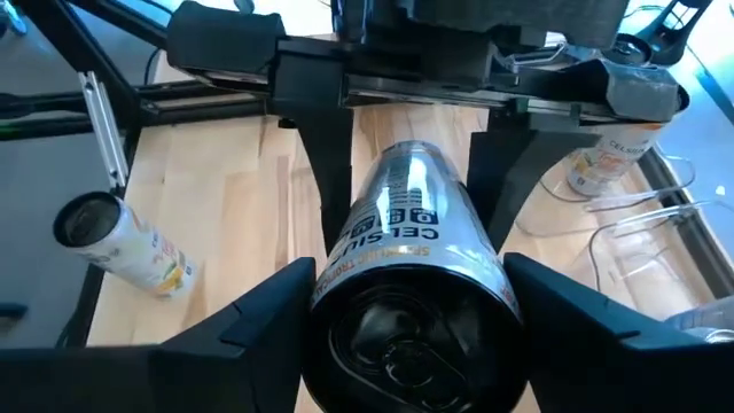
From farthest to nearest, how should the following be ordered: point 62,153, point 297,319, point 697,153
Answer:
point 697,153
point 62,153
point 297,319

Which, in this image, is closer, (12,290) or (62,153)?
(12,290)

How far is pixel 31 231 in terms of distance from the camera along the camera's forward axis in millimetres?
488

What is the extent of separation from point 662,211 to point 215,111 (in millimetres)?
652

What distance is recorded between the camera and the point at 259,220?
49.2 cm

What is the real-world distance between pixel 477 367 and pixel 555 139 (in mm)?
92

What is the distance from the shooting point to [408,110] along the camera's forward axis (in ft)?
1.924

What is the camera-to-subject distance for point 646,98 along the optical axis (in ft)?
0.442

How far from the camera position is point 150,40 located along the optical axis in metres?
0.452

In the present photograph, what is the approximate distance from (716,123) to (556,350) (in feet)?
7.220

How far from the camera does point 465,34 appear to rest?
0.123 meters

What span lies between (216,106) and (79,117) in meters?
0.212

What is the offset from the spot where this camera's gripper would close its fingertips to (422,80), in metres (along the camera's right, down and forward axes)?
(0.007, -0.065, 0.029)

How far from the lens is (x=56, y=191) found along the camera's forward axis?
0.519 m

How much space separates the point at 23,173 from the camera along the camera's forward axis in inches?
21.12

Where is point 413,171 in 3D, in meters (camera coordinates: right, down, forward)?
(0.015, -0.013, 0.138)

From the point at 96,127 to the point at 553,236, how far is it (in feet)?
2.049

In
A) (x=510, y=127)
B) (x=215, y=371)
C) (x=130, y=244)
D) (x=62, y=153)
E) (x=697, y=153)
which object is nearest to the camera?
(x=215, y=371)

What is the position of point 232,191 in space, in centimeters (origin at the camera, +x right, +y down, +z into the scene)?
(-19.8, -2.3, 51.7)

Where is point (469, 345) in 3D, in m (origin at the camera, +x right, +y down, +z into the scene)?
(0.022, 0.031, 0.084)

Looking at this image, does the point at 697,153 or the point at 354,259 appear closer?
the point at 354,259

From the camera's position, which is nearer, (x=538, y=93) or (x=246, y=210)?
(x=538, y=93)

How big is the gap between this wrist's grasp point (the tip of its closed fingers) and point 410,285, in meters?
0.026

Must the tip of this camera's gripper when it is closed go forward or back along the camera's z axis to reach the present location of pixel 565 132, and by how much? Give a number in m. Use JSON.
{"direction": "forward", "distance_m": 0.026}

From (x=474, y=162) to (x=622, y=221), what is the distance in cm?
41.0

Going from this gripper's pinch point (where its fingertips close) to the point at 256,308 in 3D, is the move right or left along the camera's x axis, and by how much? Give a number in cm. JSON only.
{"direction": "left", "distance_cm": 3.3}

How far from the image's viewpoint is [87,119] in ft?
1.870
